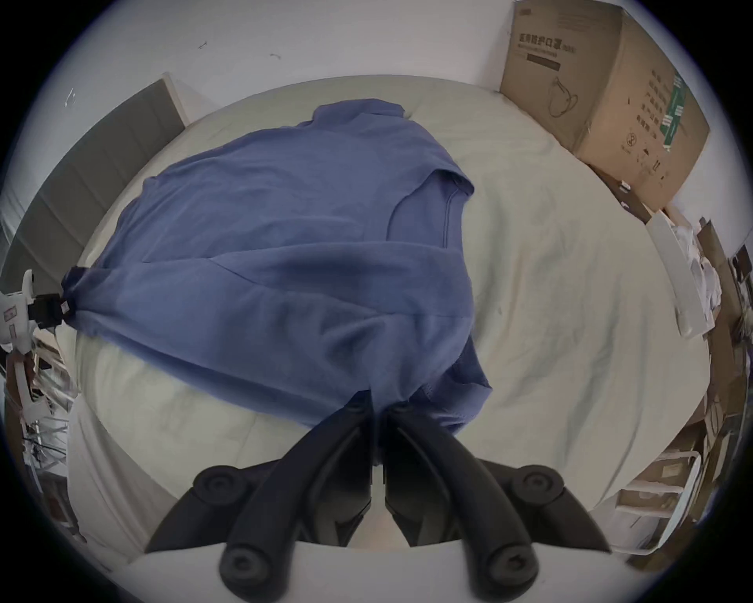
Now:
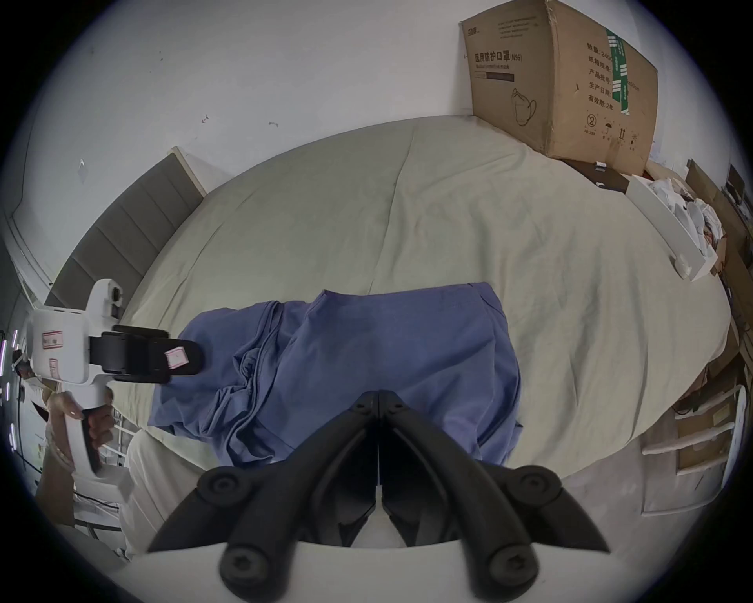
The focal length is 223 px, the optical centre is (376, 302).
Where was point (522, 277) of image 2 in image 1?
[539, 288]
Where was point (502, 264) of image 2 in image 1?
[518, 265]
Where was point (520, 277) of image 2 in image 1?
[536, 288]
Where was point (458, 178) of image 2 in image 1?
[475, 145]
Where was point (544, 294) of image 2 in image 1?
[560, 318]
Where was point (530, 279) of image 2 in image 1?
[548, 294]
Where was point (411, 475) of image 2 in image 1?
on the gripper
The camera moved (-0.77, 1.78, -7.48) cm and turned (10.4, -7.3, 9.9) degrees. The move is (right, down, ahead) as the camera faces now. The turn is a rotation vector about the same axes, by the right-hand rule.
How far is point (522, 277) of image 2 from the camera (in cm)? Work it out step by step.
Match in image 1: (539, 288)
Lens distortion: too large to triangulate
Depth ≈ 21.5 cm
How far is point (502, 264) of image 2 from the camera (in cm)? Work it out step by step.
Match in image 1: (518, 265)
Lens distortion: too large to triangulate
Depth ≈ 22.9 cm
